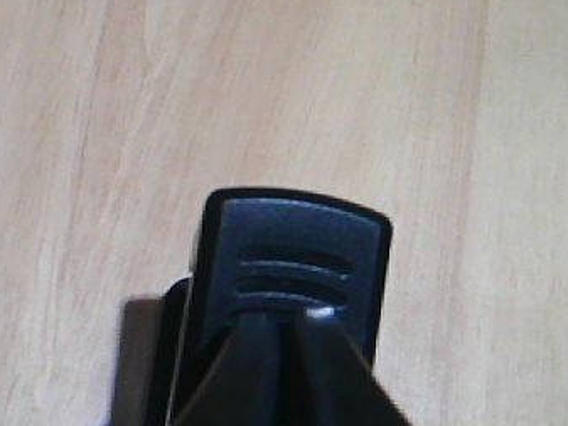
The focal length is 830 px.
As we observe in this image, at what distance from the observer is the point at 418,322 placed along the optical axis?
221mm

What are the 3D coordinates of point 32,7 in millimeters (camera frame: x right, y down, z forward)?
(-70, -58, 230)

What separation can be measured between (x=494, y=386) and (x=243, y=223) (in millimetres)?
115

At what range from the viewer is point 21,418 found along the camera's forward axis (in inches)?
7.85

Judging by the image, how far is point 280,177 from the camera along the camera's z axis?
0.227 meters

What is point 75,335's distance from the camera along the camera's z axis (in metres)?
0.206

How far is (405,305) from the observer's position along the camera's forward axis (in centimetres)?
22.3

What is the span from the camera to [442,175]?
0.235 metres

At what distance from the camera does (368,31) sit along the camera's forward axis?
0.808 feet

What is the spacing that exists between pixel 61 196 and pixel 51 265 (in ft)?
0.060

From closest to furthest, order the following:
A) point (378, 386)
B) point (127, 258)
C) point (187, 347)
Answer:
point (378, 386)
point (187, 347)
point (127, 258)

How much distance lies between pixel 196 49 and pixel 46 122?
0.046 m

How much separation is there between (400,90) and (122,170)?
0.274ft

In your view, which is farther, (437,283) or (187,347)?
(437,283)

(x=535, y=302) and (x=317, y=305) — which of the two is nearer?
(x=317, y=305)

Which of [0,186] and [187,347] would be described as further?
[0,186]

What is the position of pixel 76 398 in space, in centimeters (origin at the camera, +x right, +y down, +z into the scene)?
(-5.0, 4.4, 20.2)

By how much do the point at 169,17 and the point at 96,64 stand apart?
2.6 centimetres

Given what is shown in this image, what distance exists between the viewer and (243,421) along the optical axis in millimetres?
88

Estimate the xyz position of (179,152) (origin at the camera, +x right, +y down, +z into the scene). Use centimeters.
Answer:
(-2.8, -1.6, 22.4)

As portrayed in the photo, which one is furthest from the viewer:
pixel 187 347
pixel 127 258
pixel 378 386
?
pixel 127 258

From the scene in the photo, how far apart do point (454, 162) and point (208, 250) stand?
0.411 feet

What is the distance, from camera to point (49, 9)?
23.1 cm
